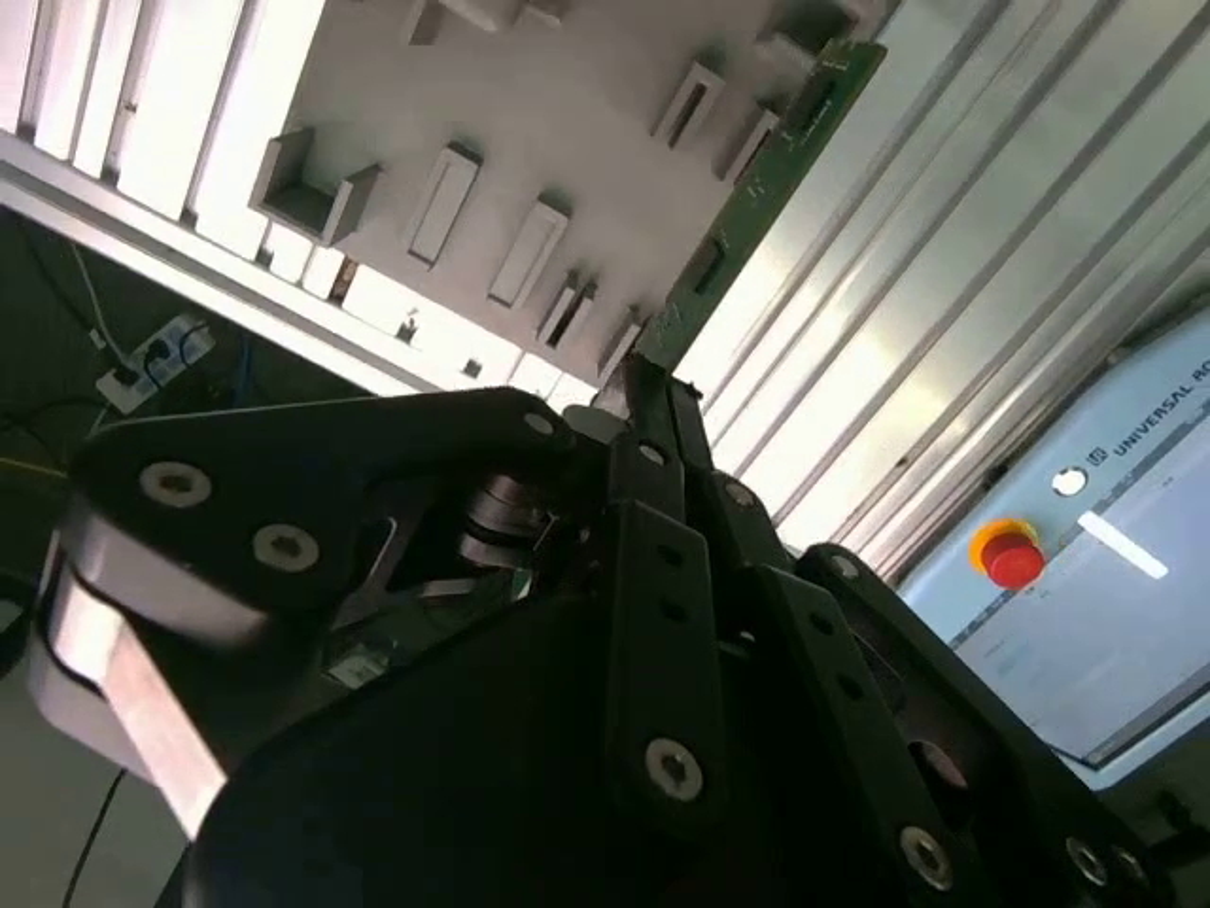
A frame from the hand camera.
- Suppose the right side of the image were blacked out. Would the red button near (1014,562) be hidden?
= yes
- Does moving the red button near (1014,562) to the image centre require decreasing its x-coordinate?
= yes
